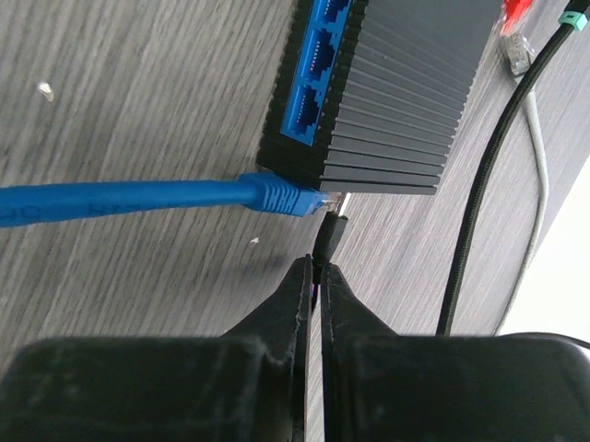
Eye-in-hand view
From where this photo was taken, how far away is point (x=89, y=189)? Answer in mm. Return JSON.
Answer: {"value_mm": 82}
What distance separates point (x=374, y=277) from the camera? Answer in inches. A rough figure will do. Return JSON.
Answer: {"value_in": 8}
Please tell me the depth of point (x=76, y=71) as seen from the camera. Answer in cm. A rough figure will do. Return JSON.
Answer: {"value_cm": 8}
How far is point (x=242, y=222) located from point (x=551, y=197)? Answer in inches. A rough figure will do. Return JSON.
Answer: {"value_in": 15}
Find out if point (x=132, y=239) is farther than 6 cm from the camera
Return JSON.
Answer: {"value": true}
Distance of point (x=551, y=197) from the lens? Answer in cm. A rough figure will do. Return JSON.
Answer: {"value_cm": 38}
